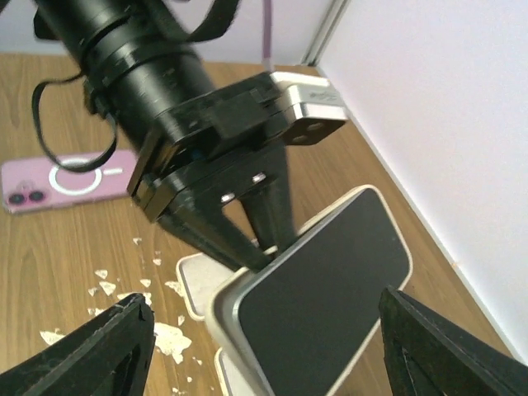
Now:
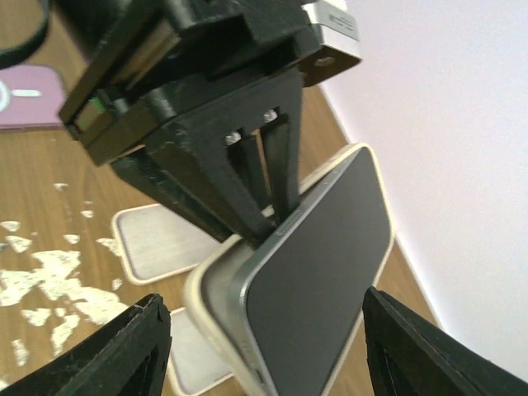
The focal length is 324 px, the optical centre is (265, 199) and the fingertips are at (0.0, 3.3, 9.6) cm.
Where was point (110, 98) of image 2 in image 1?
[151, 179]
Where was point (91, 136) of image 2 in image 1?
[144, 203]
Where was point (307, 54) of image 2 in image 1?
[278, 133]
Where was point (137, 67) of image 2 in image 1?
[163, 159]
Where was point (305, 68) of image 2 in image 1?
[303, 133]
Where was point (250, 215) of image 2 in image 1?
[249, 251]
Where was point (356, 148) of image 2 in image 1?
[359, 190]
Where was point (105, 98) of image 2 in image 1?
[148, 180]
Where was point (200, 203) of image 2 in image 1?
[213, 244]
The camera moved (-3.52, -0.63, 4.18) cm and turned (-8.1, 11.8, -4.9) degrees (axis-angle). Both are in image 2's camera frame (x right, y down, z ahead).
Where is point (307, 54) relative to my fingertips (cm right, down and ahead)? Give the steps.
Same point in image 1: (278, 133)
Lens distortion: small
With the camera's turn undone = (278, 133) rotated by (8.1, -11.8, 4.9) degrees = (218, 81)
Disparity in x = 218 - 307 = -89 px
Pixels from centre = 218 - 265 = -47 px
Depth = (focal length * move right - pixels from centre * move ahead) / disparity = (324 * (-3.52) - (-47) * 4.18) / (-89) = (-1140.48 - (-196.46)) / (-89) = -944.02 / (-89) = 10.6 cm
Right of the camera = (x - centre x) * depth / focal length = (307 - 265) * 10.6 / 324 = 1.4 cm
Down from the camera = (y - centre y) * depth / focal length = (54 - 199) * 10.6 / 324 = -4.7 cm
From the fingertips = (right, down, depth) - fingertips = (1.4, -4.7, 10.6) - (0.0, 3.3, 9.6) = (1.4, -8.0, 1.0) cm
Is that point where the fingertips would close? no
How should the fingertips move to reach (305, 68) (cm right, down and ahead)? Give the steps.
Same point in image 1: (303, 133)
Lens distortion: small
With the camera's turn undone = (303, 133) rotated by (8.1, -11.8, 4.9) degrees = (244, 85)
Disparity in x = 244 - 305 = -61 px
Pixels from centre = 244 - 265 = -21 px
Depth = (focal length * move right - pixels from centre * move ahead) / disparity = (324 * (-3.52) - (-21) * 4.18) / (-61) = (-1140.48 - (-87.78)) / (-61) = -1052.7 / (-61) = 17.3 cm
Right of the camera = (x - centre x) * depth / focal length = (305 - 265) * 17.3 / 324 = 2.1 cm
Down from the camera = (y - centre y) * depth / focal length = (68 - 199) * 17.3 / 324 = -7.0 cm
From the fingertips = (right, down, depth) - fingertips = (2.1, -7.0, 17.3) - (0.0, 3.3, 9.6) = (2.1, -10.3, 7.7) cm
Is that point where the fingertips would close? no
